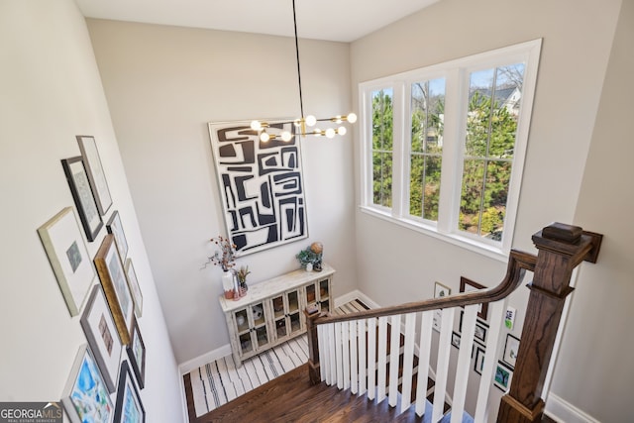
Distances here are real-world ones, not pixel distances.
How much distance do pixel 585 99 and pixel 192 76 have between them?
299 centimetres

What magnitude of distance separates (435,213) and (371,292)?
1618 mm

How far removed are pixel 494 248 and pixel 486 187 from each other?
1.71ft

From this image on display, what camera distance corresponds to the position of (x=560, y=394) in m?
1.73

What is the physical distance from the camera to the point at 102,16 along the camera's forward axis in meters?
2.23

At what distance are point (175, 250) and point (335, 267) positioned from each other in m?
2.09

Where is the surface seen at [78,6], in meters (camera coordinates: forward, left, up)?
(2.02, 1.67, 1.44)

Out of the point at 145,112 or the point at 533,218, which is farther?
the point at 145,112

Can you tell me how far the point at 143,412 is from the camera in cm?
132

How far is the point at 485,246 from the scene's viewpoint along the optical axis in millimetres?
2506

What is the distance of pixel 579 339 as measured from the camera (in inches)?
62.9

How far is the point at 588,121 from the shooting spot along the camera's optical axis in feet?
5.71

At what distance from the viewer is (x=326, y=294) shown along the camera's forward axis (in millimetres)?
3773

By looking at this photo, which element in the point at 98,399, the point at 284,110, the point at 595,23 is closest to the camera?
the point at 98,399

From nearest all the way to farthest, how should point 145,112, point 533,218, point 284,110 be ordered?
point 533,218 < point 145,112 < point 284,110

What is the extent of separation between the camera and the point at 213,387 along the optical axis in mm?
3092

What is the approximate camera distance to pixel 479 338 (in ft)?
8.22

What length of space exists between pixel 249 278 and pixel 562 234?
311cm

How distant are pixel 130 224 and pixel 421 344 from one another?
7.16ft

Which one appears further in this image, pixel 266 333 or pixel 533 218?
pixel 266 333

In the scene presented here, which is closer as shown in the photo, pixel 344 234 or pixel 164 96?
pixel 164 96

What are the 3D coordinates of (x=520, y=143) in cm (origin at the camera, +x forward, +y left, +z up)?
(210, -148, 50)

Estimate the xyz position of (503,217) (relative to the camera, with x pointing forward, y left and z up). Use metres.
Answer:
(2.41, -1.56, -0.05)
